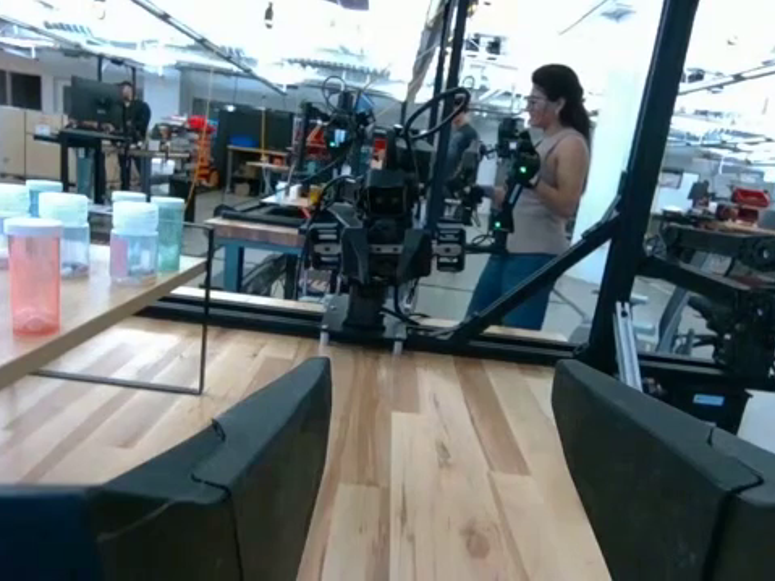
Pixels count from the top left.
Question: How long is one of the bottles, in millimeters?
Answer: 64 mm

